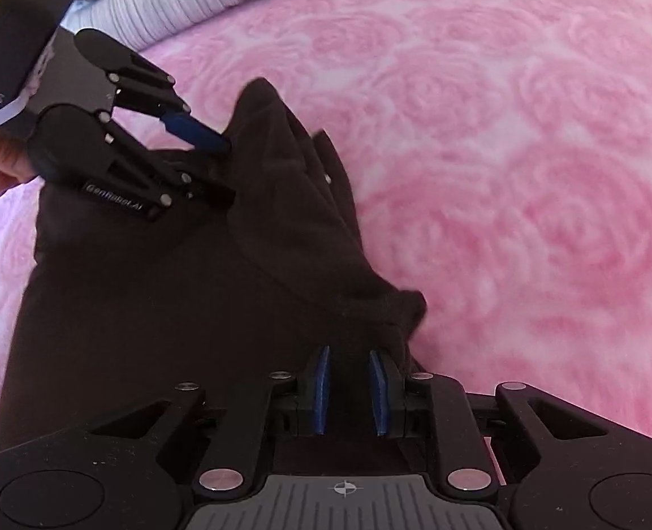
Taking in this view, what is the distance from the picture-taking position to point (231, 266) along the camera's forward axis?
0.198 meters

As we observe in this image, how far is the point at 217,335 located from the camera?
0.585ft

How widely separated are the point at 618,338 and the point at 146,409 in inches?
7.80

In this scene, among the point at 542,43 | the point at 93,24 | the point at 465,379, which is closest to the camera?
the point at 465,379

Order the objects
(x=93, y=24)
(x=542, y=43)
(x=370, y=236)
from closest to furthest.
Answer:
1. (x=370, y=236)
2. (x=542, y=43)
3. (x=93, y=24)

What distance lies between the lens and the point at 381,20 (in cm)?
37.9

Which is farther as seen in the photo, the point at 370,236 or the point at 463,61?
the point at 463,61

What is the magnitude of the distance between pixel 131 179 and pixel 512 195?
0.711ft

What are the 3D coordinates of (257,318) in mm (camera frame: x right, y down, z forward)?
(-29, 23, 178)

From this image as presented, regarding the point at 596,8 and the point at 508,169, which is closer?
the point at 508,169

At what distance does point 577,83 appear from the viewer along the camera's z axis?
26.7 cm

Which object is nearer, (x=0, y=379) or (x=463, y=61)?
(x=0, y=379)

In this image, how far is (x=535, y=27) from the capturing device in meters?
0.320

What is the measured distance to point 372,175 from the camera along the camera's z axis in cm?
26.3

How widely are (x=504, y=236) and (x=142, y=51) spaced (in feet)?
1.802

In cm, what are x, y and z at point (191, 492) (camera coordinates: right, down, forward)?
(-2.1, 3.5, 5.7)

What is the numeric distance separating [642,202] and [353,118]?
21.0 cm

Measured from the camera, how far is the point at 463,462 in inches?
2.40

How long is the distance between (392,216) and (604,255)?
0.123m

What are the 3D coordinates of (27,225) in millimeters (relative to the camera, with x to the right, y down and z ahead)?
(-301, -38, 348)

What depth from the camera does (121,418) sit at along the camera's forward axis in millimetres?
75

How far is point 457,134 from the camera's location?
0.873 ft

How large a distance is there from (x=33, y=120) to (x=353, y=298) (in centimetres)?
19.0
